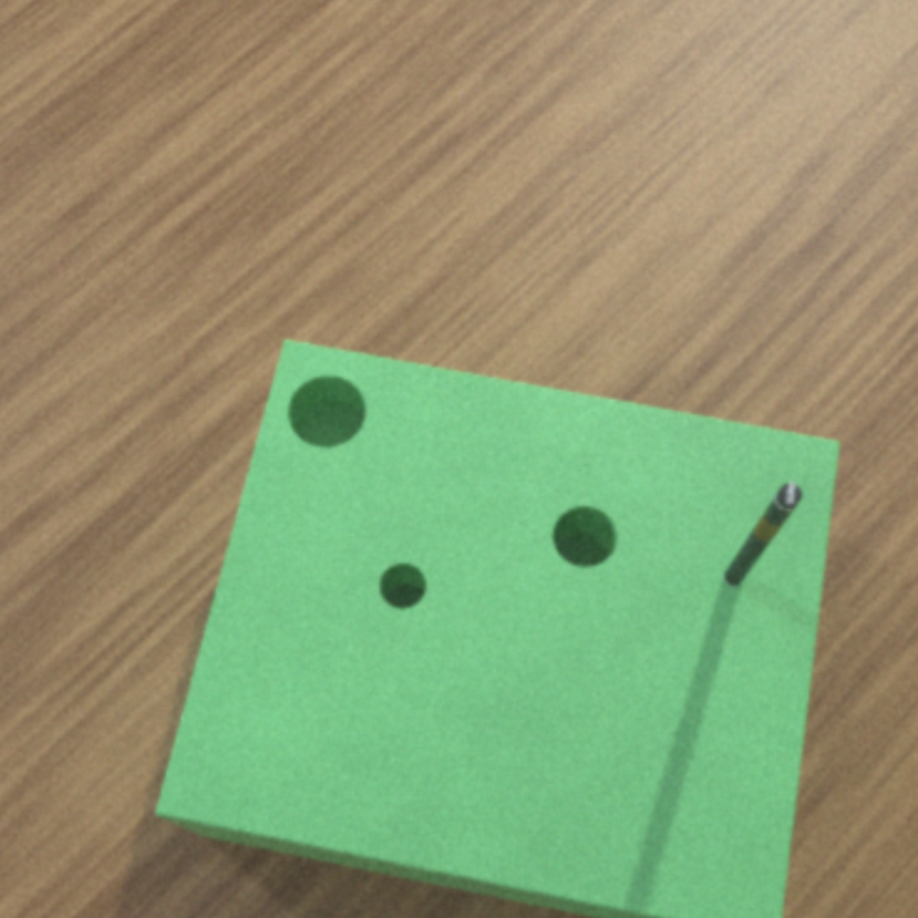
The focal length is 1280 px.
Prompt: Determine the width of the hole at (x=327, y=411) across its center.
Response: 1.9 cm

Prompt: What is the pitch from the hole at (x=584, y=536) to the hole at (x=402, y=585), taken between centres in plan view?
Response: 4.3 cm

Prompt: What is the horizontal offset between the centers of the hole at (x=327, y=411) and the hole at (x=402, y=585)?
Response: 4.7 cm

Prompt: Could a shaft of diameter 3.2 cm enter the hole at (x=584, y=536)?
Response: No

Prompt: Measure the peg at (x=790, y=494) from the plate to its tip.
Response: 5.4 cm

